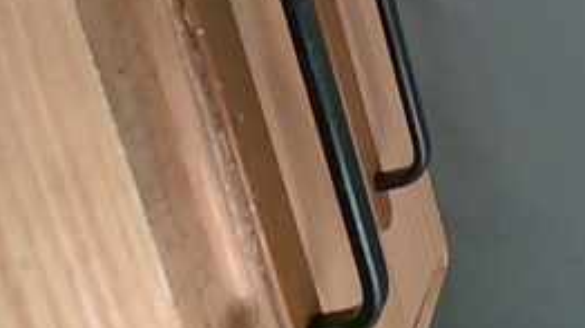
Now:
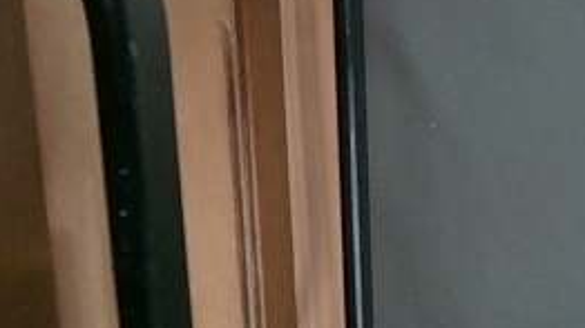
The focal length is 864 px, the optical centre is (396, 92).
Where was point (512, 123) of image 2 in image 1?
[499, 1]
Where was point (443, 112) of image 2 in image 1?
[447, 5]
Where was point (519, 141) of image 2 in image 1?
[507, 13]
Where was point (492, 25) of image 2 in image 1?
out of view
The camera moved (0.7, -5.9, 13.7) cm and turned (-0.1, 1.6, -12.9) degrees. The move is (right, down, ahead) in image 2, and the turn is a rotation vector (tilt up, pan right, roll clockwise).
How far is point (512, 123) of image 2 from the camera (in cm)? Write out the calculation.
Same point in image 1: (499, 1)
Lens distortion: small
Corrected for the turn = (499, 1) rotated by (0.1, -1.6, 12.9) degrees = (493, 22)
Disparity in y = 22 − 123 = -101 px
Pixels from centre = 22 − 92 = -70 px
Depth = (focal length × move down − pixels from centre × move ahead) / disparity = (864 × (-5.9) − (-70) × 13.7) / (-101) = (-5097.6 − (-959)) / (-101) = -4138.6 / (-101) = 41.0 cm
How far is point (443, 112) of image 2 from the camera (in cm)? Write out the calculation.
Same point in image 1: (447, 5)
Lens distortion: small
Corrected for the turn = (447, 5) rotated by (0.1, -1.6, 12.9) degrees = (441, 14)
Disparity in y = 14 − 112 = -98 px
Pixels from centre = 14 − 92 = -78 px
Depth = (focal length × move down − pixels from centre × move ahead) / disparity = (864 × (-5.9) − (-78) × 13.7) / (-98) = (-5097.6 − (-1068.6)) / (-98) = -4029 / (-98) = 41.1 cm
